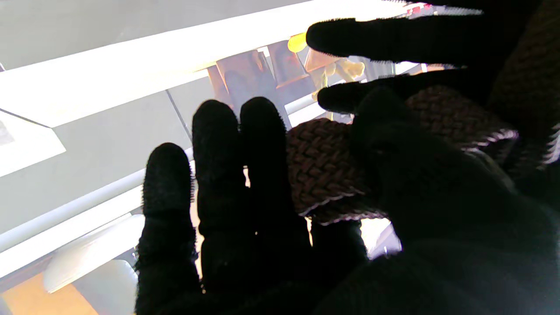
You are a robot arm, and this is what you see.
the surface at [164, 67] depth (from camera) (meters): 0.326
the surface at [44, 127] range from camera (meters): 0.270
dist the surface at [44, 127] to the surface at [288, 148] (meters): 0.325
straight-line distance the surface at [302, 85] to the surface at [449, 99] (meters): 0.361
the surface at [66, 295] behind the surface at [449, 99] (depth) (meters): 0.201
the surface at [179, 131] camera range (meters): 0.345
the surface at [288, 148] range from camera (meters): 0.098
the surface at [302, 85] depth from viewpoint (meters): 0.438
